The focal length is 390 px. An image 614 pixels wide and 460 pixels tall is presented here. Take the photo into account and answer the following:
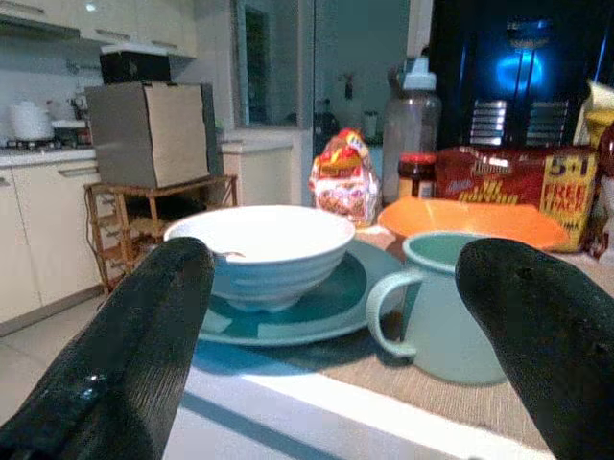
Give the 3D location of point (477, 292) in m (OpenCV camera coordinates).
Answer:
(0.040, 0.016, 0.091)

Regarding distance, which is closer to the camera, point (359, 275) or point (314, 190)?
point (359, 275)

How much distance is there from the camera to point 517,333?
0.078m

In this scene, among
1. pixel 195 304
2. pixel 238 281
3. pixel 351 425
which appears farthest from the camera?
pixel 238 281

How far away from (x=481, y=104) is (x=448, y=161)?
21.3 centimetres

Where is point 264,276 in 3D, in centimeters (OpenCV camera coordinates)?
(-2.9, 3.5, 26.3)

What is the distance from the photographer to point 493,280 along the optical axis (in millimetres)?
85

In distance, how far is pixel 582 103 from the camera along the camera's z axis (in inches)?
23.31

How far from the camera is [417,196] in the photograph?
585 mm

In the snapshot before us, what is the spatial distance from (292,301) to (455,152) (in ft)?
1.072

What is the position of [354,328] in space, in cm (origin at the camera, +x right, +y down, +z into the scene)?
(3.1, 6.8, 25.4)

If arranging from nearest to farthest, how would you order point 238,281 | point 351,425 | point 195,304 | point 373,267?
point 195,304 → point 351,425 → point 238,281 → point 373,267

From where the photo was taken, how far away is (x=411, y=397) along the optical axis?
0.772 feet

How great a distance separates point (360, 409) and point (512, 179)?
37.3cm

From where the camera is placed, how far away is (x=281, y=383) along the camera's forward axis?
24.7cm

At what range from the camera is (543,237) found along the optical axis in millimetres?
394

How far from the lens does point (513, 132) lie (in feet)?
2.115

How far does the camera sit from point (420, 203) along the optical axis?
495 mm

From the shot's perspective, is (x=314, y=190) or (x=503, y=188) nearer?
(x=503, y=188)

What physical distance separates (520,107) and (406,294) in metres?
0.525

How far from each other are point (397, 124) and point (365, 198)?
0.156 metres

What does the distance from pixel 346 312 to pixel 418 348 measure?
0.074m

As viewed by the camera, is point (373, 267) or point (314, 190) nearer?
point (373, 267)
